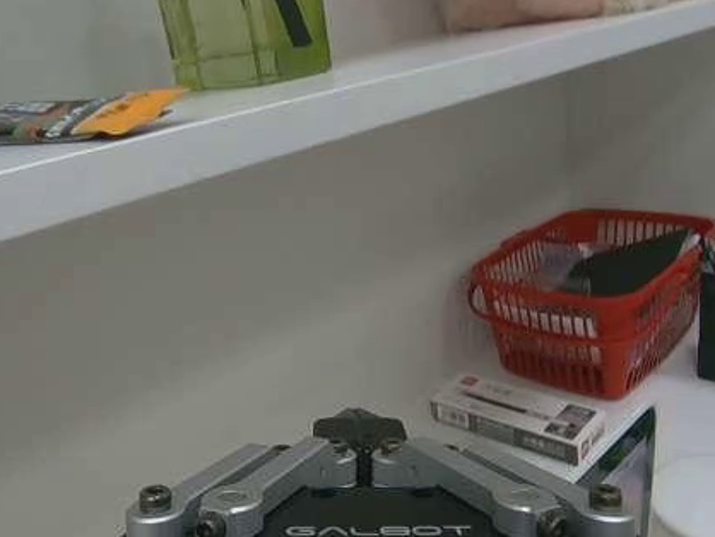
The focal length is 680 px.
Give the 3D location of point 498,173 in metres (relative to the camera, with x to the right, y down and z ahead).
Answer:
(0.152, -0.103, 0.739)

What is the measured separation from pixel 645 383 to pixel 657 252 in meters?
0.144

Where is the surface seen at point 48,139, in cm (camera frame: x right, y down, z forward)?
(-10.0, -4.2, 21.3)

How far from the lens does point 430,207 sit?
667 millimetres

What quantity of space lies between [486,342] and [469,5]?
36.6 cm

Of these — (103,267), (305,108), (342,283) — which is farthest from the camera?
(342,283)

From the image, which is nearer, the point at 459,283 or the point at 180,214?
the point at 180,214

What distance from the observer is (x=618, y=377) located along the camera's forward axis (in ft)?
2.056

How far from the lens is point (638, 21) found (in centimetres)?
39.7

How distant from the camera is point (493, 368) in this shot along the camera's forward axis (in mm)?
722

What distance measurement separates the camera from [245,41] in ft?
1.054

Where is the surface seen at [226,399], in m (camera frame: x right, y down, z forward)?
(-0.103, 0.103, 0.524)

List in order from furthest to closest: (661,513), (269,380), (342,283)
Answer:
1. (342,283)
2. (269,380)
3. (661,513)

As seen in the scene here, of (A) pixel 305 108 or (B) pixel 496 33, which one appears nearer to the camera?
(A) pixel 305 108

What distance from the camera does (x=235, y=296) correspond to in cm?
51.7

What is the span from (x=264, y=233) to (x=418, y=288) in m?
0.203

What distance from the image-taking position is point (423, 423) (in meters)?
0.650

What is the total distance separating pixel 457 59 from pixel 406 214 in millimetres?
348

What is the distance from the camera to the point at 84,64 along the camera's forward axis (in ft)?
1.348

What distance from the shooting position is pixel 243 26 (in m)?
0.319

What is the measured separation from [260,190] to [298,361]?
151mm

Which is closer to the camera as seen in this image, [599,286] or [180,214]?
[180,214]

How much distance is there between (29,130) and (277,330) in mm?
348
